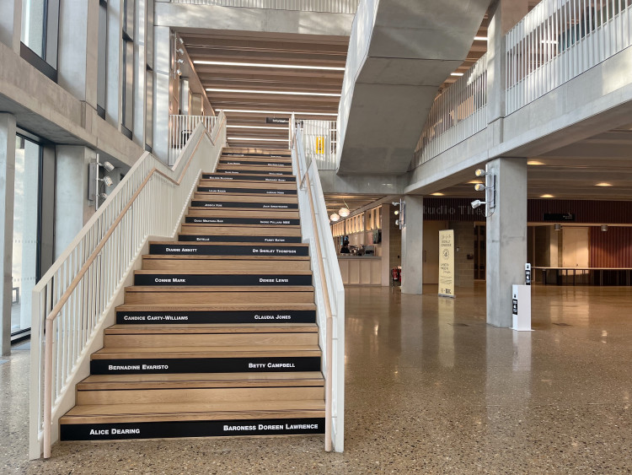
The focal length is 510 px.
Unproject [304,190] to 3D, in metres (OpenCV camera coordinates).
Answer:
(-0.15, -0.64, 6.89)

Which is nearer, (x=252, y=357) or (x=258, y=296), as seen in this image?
(x=252, y=357)

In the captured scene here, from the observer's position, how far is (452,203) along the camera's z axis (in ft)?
56.3

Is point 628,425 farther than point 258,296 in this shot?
No

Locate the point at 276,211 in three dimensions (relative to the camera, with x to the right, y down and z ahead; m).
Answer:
(-0.58, -0.39, 7.56)

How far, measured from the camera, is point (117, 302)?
15.3 ft

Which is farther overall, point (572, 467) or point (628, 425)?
point (628, 425)

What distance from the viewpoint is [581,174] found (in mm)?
11250

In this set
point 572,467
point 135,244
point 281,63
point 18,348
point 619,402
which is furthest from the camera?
point 281,63

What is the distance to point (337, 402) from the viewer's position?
3.36 m

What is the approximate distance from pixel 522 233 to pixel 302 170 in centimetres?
380

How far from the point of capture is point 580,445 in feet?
11.2

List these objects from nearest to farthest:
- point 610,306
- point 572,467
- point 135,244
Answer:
point 572,467 → point 135,244 → point 610,306

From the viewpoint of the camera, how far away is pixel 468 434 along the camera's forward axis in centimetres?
359

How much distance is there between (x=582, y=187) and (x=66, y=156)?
42.8ft

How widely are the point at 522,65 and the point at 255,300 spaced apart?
553cm

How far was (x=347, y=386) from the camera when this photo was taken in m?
4.75

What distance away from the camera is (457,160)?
9.91 m

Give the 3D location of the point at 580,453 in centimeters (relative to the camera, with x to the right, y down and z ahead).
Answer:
(171, 139, 328)

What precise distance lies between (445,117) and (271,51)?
23.6 ft

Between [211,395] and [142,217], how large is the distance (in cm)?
248

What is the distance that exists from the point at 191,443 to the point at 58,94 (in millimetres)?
5631

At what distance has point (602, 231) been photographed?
19.9m
